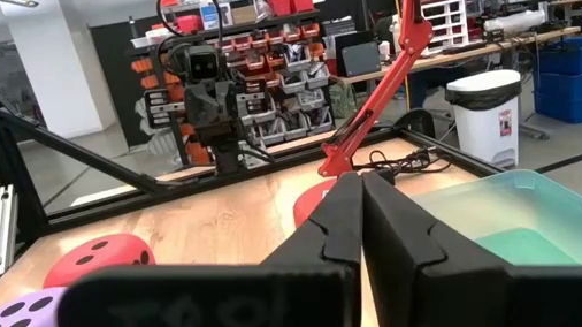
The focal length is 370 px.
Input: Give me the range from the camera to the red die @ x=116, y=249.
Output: Approx. 405 millimeters
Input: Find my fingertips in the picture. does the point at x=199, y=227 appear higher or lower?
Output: Lower
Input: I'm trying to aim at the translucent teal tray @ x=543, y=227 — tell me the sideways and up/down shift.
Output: Right: 229 millimeters / down: 192 millimeters
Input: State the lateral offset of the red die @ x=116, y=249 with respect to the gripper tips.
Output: Left: 238 millimeters
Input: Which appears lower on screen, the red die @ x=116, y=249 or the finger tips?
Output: The red die @ x=116, y=249
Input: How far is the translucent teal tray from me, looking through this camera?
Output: Approx. 403 millimeters
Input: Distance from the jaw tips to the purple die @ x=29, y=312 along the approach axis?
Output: Approx. 141 millimeters
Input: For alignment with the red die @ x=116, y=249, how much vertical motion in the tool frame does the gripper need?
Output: Down: 216 millimeters
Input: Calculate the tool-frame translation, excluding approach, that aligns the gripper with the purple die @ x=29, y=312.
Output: Left: 262 millimeters / down: 206 millimeters
